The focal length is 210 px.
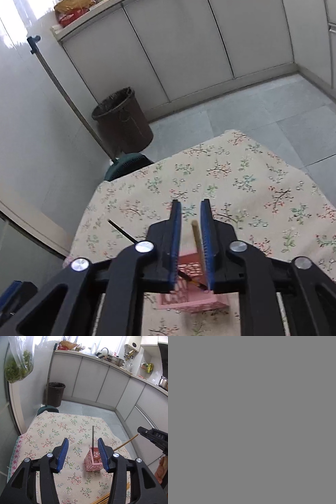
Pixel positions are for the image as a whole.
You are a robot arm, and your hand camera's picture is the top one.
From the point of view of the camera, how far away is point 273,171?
39.8 centimetres

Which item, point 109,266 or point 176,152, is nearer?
point 109,266

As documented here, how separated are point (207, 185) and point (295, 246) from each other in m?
0.226

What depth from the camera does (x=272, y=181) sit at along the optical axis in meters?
0.373

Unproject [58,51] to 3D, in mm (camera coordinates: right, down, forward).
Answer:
(-612, -604, 890)

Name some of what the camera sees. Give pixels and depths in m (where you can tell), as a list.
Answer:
- pink holder (190, 297): 0.301 m
- wooden chopstick (198, 241)
- black chopstick (122, 231)

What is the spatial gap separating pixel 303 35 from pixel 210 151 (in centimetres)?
86.8

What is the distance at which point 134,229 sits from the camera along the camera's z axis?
44.9cm

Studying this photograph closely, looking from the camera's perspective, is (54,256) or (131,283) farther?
(54,256)

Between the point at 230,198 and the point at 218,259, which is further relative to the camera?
the point at 230,198

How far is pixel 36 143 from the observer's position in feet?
2.204

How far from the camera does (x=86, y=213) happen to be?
593mm

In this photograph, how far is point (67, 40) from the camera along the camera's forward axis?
90.1 cm

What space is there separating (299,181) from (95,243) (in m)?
0.481

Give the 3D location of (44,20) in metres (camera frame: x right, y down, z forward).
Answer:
(-0.707, -0.778, 0.782)

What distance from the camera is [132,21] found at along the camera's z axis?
0.857m

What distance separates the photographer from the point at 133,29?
2.919ft

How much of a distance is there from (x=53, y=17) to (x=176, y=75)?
33.70 inches
